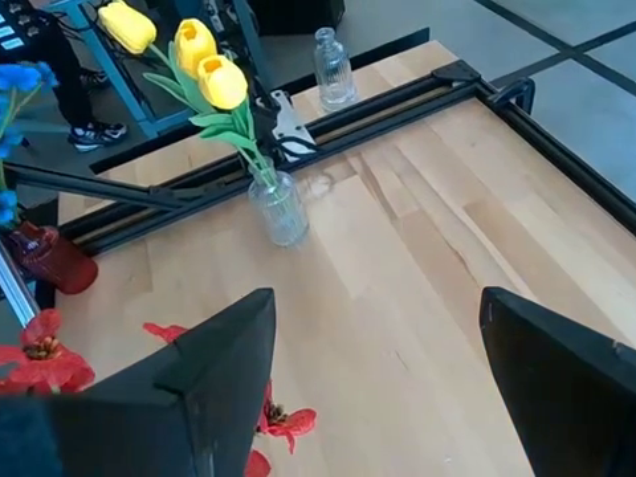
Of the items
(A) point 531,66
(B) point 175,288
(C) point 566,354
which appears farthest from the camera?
(A) point 531,66

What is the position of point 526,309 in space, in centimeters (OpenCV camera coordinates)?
(4.4, 1.5, 8.9)

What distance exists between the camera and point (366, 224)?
593mm

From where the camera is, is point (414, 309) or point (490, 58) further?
point (490, 58)

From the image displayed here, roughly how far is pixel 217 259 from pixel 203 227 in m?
0.07

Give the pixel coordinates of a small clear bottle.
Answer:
(331, 65)

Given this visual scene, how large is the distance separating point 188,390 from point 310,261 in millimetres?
514

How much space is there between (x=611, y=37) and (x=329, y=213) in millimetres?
2255

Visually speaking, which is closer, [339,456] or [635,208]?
[339,456]

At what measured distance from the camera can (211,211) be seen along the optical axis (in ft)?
2.22

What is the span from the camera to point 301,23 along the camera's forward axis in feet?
8.74

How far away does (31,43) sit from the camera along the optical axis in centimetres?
175.9

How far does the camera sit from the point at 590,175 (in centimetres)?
54.3

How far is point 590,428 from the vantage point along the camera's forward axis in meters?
0.07

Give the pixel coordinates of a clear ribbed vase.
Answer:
(278, 211)

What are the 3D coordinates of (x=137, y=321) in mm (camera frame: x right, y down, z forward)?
(-239, 110, 580)

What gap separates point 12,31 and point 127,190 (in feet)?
5.19

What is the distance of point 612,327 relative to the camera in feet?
1.43

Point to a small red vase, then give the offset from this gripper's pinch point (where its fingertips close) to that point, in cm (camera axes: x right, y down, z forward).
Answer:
(57, 259), offset (-36.5, 1.0, 48.3)

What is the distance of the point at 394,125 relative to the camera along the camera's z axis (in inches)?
27.29
